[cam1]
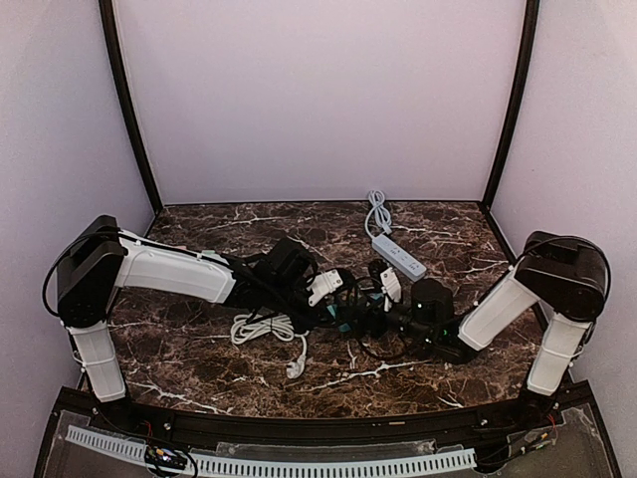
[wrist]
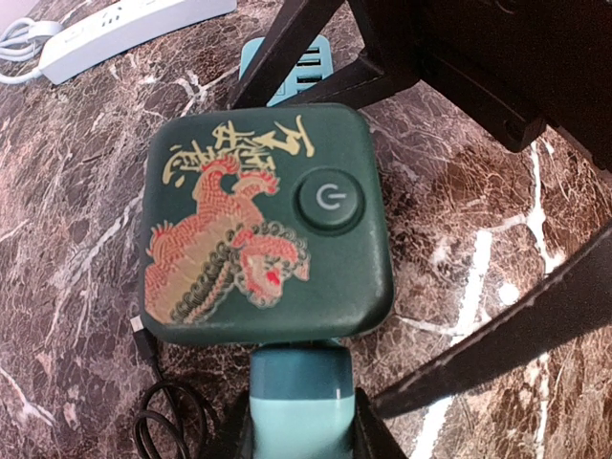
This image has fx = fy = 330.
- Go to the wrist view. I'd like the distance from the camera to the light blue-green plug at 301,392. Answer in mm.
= 72
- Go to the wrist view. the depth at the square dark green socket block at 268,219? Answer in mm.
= 68
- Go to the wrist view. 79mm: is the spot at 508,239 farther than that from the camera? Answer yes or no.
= Yes.
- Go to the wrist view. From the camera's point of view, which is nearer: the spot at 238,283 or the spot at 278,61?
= spot at 238,283
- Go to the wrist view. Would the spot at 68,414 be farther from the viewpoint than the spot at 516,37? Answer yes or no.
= Yes.
